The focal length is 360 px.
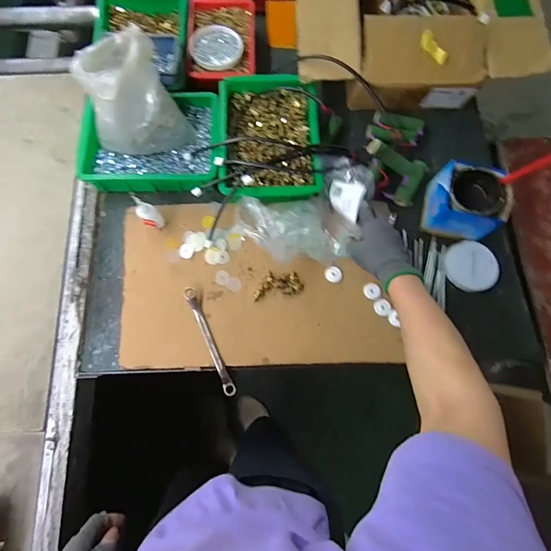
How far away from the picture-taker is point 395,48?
0.619 meters

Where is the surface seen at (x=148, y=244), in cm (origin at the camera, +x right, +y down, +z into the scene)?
(-23.0, -5.8, 62.9)

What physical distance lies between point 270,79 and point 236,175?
0.217m

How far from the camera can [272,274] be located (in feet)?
2.048

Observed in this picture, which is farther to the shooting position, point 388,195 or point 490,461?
point 388,195

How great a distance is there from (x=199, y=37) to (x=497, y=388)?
48.98 inches

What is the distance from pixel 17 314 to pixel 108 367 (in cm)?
19.9

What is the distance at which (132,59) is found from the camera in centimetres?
46.4

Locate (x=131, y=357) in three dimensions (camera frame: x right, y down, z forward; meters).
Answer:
(-0.238, 0.133, 0.592)

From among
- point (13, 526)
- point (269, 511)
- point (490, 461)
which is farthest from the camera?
point (13, 526)

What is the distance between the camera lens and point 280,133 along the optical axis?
2.128 ft

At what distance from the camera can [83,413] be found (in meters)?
0.644

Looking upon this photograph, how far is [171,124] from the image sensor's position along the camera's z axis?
590 millimetres

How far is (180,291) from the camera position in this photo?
62.0 centimetres

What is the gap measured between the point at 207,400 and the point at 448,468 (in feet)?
3.224

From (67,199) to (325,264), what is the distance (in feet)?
1.666

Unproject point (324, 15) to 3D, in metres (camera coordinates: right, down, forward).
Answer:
(0.096, -0.508, 0.655)

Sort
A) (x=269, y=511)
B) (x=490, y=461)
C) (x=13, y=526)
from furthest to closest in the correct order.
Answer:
(x=13, y=526)
(x=269, y=511)
(x=490, y=461)

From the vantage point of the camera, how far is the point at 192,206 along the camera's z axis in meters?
0.652

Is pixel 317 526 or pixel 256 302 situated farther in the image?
pixel 256 302

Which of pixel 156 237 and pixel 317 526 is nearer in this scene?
pixel 317 526

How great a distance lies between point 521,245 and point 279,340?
0.492 meters

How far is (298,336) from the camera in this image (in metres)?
0.622
